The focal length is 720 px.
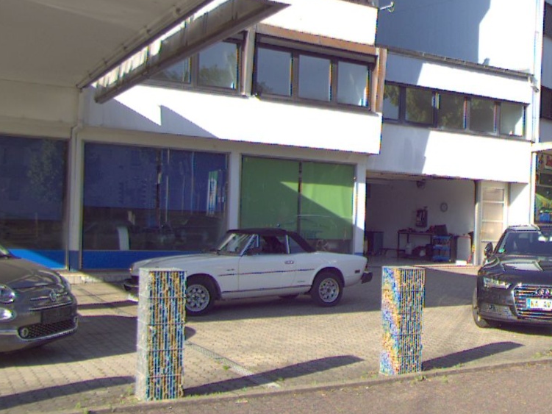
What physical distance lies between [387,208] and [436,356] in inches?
774

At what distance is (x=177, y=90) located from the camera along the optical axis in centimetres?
1696

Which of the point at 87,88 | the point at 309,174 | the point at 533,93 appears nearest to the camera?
the point at 87,88

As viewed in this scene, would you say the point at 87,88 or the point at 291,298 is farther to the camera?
the point at 87,88

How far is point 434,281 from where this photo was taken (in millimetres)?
15544

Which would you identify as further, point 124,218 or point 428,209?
point 428,209

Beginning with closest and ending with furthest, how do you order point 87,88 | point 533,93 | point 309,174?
point 87,88 < point 309,174 < point 533,93

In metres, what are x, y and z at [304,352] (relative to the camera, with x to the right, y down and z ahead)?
(0.31, 1.48, 7.63)

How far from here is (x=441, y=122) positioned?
21236 mm

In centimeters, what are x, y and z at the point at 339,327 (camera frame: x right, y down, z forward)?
(83, 151, 935)

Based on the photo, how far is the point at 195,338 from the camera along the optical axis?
339 inches

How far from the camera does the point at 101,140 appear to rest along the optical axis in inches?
675

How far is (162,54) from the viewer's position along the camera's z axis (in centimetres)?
1100

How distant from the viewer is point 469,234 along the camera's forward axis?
22587mm

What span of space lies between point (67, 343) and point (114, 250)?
8.90 meters

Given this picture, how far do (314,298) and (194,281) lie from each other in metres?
2.19

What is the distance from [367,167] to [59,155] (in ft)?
32.7

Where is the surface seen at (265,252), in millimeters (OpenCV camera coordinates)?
(-140, 706, 11682)

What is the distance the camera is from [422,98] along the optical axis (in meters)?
25.9

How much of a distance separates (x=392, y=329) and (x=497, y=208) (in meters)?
17.3

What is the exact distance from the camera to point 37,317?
303 inches

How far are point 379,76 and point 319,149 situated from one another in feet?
9.15

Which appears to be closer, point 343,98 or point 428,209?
point 343,98
